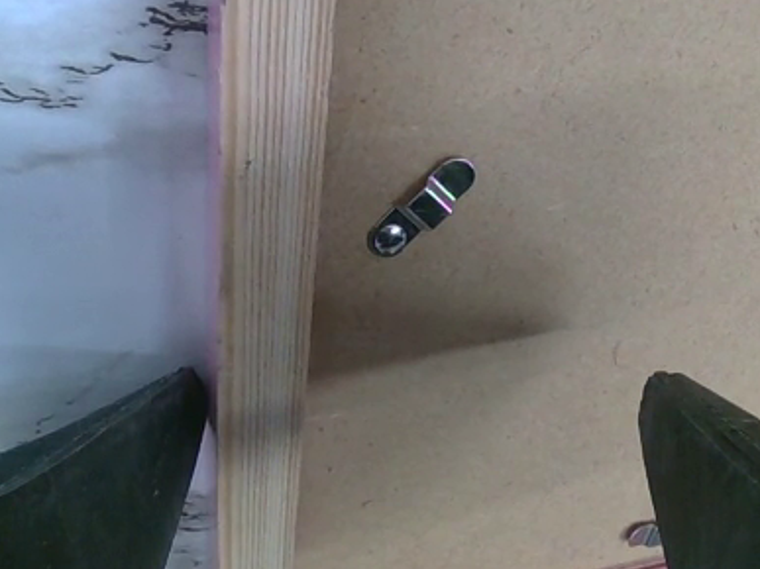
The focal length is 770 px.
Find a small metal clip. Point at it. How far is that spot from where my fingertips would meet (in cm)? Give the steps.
Where the fingertips would meet: pixel (423, 392), depth ≈ 14.9 cm
Small metal clip: pixel (433, 206), depth ≈ 14.7 cm
Forward = object depth - fingertip depth = 14.7 - 14.9 = -0.2 cm
Right of the fingertips ≈ 0.2 cm
Down from the fingertips ≈ -3.6 cm
Total distance = sqrt(forward^2 + right^2 + down^2) = sqrt((-0.2)^2 + 0.2^2 + (-3.6)^2) = 3.6 cm
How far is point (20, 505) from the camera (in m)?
0.085
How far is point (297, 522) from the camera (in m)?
0.177
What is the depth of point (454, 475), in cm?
18.8
